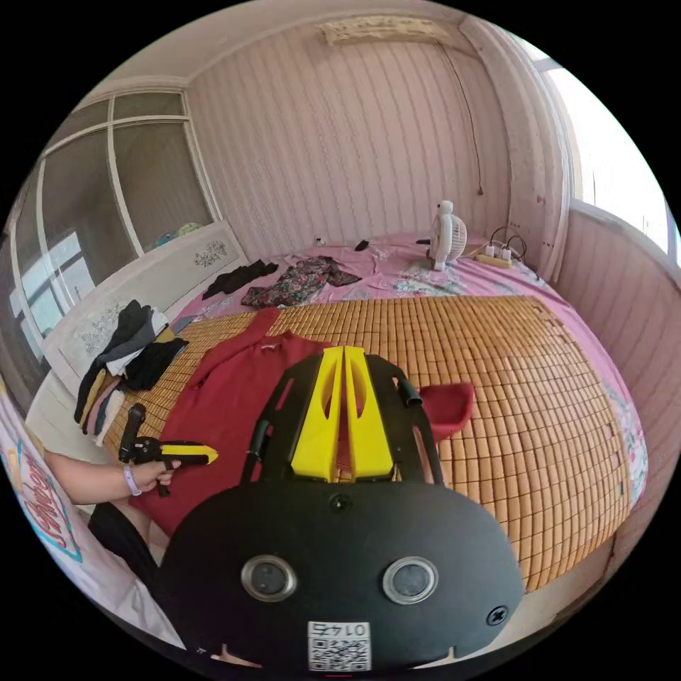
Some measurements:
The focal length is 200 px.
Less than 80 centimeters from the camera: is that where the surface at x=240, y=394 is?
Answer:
Yes
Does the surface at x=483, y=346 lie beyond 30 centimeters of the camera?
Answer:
Yes
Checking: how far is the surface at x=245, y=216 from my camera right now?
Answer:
Approximately 169.7 centimeters.
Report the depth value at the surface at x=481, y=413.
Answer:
I'd say 35.0 centimeters.
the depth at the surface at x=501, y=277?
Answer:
The camera is 75.2 centimeters from the surface at x=501, y=277.
